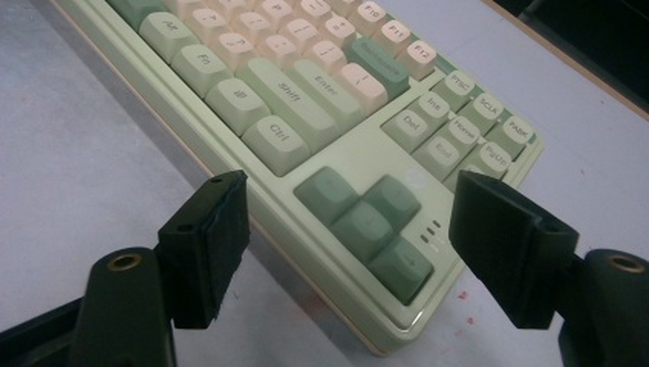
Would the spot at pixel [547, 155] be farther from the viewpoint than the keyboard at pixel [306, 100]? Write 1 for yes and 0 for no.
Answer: 1
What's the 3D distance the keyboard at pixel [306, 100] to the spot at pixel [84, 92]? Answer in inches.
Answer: 3.8 inches
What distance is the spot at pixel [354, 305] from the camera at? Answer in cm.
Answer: 11.4 centimetres
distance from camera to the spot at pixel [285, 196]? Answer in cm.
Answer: 12.3 centimetres
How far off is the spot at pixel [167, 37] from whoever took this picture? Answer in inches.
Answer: 5.4 inches
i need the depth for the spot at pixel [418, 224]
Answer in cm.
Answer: 13.4 centimetres
